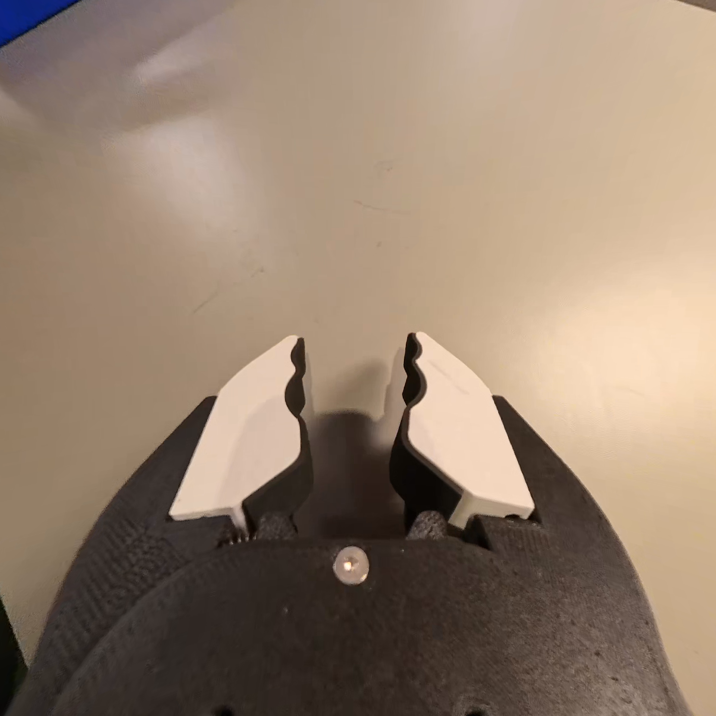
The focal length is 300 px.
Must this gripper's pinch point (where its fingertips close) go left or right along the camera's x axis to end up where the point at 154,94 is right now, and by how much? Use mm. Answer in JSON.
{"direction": "left", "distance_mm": 174}

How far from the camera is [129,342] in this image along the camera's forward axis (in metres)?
0.184

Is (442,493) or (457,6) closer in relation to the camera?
(442,493)

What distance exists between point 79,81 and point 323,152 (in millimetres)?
261

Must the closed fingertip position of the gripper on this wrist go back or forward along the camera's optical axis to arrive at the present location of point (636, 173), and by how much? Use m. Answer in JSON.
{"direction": "forward", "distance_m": 0.038}

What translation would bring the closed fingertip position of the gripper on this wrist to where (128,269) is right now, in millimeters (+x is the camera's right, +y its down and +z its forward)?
(-153, -50, 57)

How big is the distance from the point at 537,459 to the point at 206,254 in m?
0.213

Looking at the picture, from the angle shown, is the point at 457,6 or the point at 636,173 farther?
the point at 457,6

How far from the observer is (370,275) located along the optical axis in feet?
0.594

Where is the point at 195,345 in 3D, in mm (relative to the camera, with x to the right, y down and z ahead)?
(-96, -7, 179)

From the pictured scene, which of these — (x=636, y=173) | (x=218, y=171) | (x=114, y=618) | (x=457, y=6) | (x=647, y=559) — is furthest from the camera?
(x=457, y=6)

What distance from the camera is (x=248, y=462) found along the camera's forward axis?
0.072 meters

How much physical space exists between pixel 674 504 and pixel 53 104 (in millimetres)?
521

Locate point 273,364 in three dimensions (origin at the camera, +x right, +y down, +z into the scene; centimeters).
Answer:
(-3.0, 0.2, 10.6)

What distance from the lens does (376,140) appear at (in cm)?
21.4

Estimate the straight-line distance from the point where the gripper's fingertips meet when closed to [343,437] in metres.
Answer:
0.051

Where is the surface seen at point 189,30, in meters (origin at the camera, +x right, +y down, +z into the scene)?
(-0.158, -0.308, 0.282)

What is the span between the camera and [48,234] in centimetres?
22.0

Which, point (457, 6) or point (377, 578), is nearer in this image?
point (377, 578)

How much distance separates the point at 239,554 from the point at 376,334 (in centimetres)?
13.0

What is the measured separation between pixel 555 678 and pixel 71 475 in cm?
21.9

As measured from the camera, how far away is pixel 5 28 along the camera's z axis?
0.302 m

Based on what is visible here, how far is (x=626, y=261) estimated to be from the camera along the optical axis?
0.166 meters

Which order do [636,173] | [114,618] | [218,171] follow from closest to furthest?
1. [114,618]
2. [636,173]
3. [218,171]

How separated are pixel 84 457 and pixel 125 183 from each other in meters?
0.199

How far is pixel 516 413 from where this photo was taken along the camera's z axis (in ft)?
0.280

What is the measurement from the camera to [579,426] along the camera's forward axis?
0.143 meters
